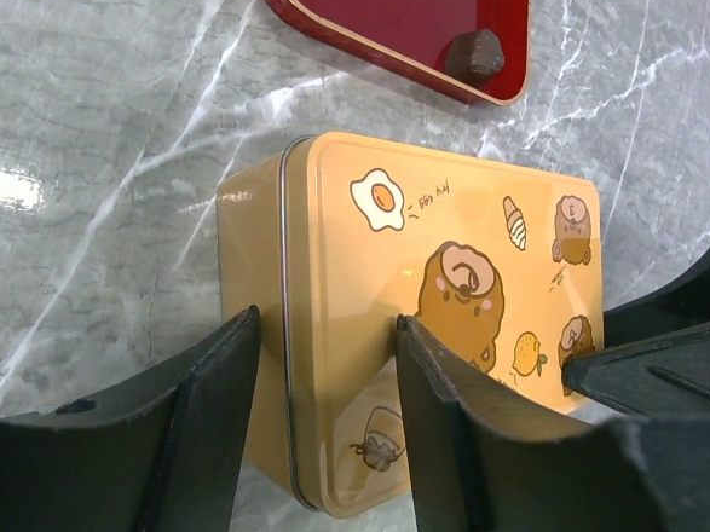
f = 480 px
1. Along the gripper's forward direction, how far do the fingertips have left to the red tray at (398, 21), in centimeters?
16
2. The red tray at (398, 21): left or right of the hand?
right
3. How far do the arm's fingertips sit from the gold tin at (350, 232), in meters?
0.03
